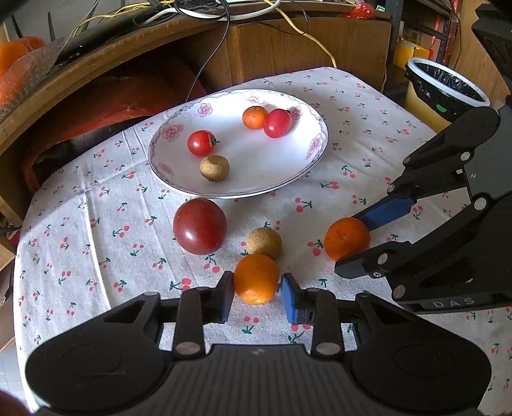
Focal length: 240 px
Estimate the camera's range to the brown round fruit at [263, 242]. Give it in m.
0.17m.

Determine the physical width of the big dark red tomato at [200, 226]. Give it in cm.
4cm.

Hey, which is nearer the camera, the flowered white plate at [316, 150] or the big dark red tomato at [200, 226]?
The big dark red tomato.

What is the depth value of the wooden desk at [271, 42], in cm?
30cm.

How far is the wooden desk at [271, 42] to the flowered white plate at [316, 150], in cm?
24cm.

